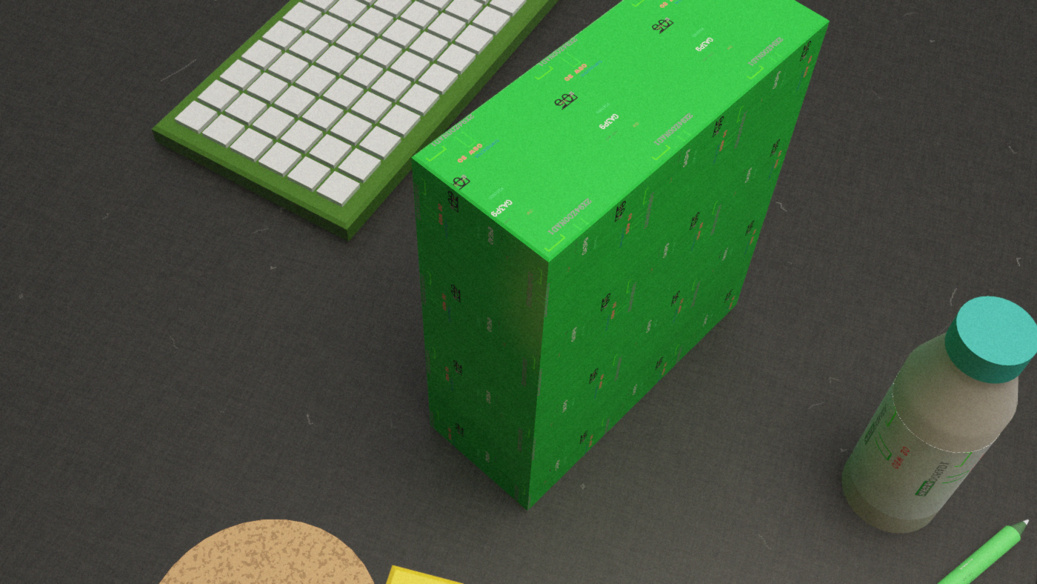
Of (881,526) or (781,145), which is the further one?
(881,526)

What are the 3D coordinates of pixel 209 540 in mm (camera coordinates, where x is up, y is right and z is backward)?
(-108, -135, -500)

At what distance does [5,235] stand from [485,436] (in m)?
0.286

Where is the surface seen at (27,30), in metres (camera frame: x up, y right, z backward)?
(0.155, -0.292, -0.683)

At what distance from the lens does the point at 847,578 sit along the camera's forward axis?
50.3 centimetres

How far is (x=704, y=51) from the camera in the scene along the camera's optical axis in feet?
1.366

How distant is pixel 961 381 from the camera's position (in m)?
0.428

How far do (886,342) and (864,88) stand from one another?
0.584 ft

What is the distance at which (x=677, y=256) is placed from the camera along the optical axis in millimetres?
459

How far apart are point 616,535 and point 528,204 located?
0.198m

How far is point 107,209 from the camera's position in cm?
60.8

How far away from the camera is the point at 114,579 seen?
0.493 meters

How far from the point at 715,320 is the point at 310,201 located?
0.216 m

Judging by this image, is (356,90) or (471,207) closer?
(471,207)

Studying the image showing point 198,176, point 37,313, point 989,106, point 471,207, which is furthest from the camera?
point 989,106

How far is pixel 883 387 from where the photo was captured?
0.559 metres

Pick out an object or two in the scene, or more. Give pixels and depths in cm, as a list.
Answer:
- box (600, 222): 37.5 cm

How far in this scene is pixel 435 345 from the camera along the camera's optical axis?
1.550ft
